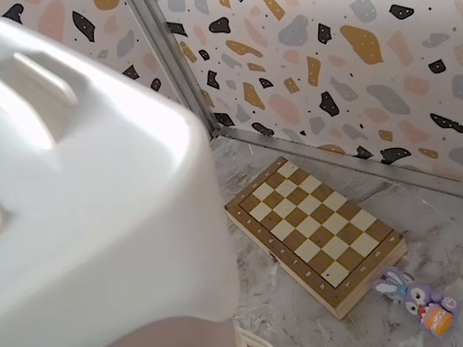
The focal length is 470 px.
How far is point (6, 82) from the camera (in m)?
0.15
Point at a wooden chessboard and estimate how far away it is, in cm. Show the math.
Location: (322, 237)
Endpoints: (282, 265), (344, 198)
Span in pixels = sqrt((344 - 282)^2 + (265 - 198)^2) = 91 px
Real span: about 12.1 cm
Distance from the camera = focal length * real span / span in pixels = 470 * 12.1 / 91 = 62.5 cm
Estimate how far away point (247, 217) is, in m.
0.68
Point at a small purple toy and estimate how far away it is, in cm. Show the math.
Location: (430, 306)
Endpoints: (383, 274), (452, 322)
Span in pixels = sqrt((452 - 383)^2 + (322 - 274)^2) = 84 px
Real span: about 8.8 cm
Distance from the camera = focal length * real span / span in pixels = 470 * 8.8 / 84 = 49.2 cm
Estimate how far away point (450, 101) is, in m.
0.56
